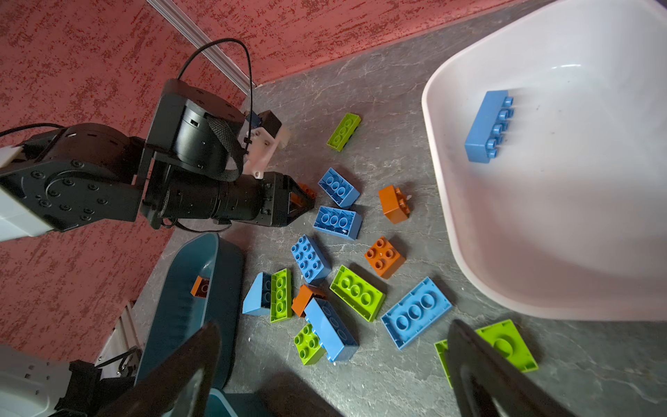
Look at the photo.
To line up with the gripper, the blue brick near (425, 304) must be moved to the left in this image.
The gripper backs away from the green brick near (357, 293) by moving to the left.
